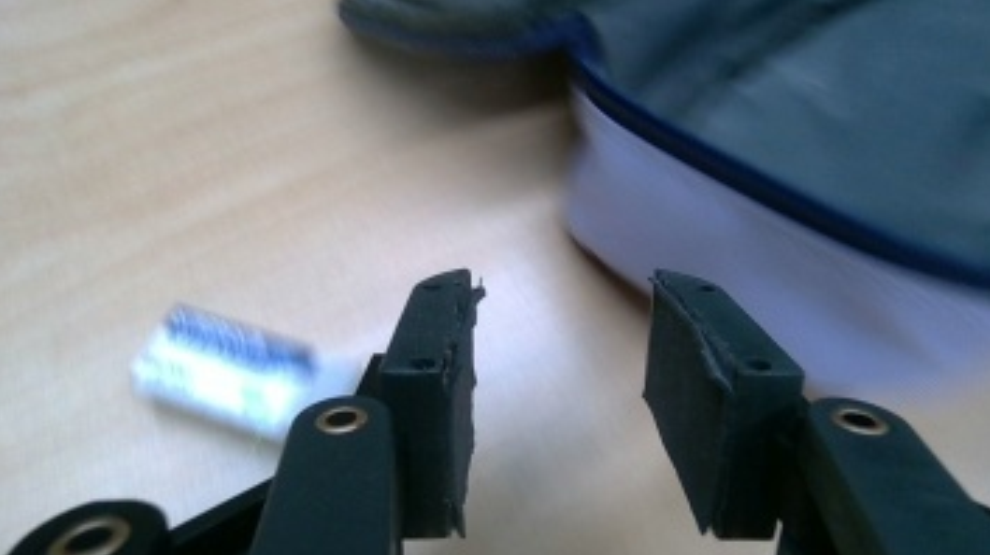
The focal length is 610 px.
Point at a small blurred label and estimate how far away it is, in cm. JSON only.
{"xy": [228, 368], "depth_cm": 12.1}
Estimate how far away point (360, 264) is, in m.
0.15
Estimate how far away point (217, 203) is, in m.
0.16
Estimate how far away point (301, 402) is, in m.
0.12
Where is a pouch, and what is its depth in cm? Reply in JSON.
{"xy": [806, 105], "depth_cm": 18.2}
